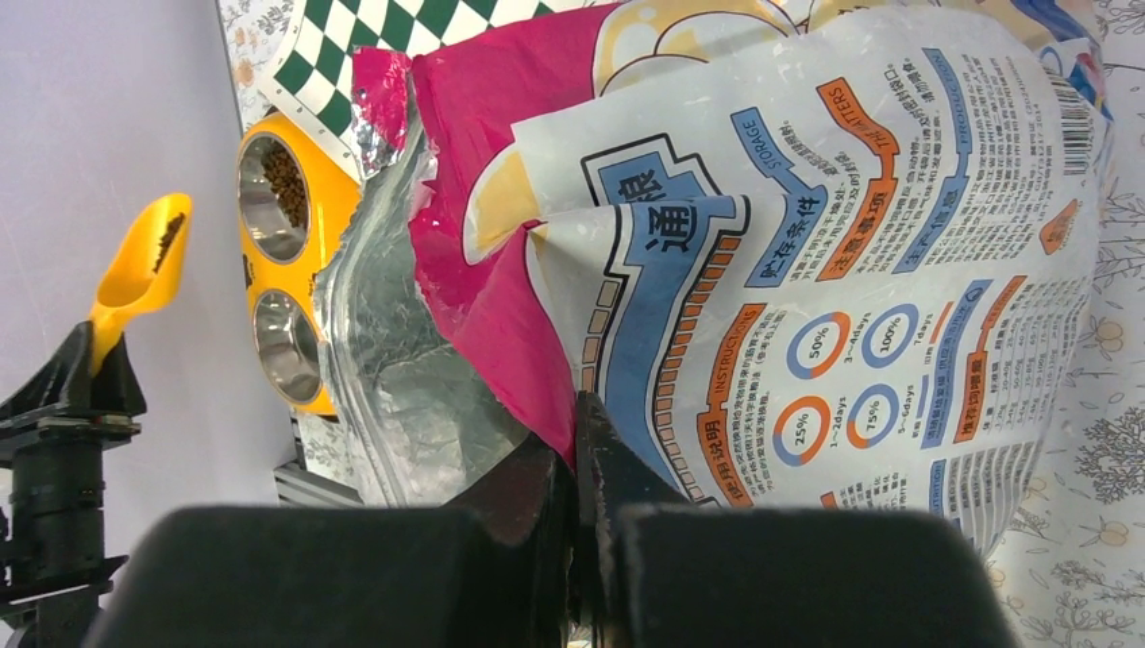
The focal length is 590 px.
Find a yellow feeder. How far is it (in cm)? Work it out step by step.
Location: (296, 189)
Edges: (298, 127), (298, 409)
Size in pixels = 409 - 127 = 282 px
True size ≈ 31.9 cm
Depth = focal length · true size / size in pixels = 590 · 31.9 / 282 = 66.7 cm
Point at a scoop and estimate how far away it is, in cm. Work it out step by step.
Location: (137, 289)
Edges: (92, 371), (188, 196)
Size in pixels = √((188 - 92)² + (371 - 196)²) = 200 px
True size ≈ 17.5 cm
Depth = focal length · true size / size in pixels = 590 · 17.5 / 200 = 51.6 cm
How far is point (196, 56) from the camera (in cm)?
72.8
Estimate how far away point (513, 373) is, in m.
0.116
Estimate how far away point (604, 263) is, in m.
0.141
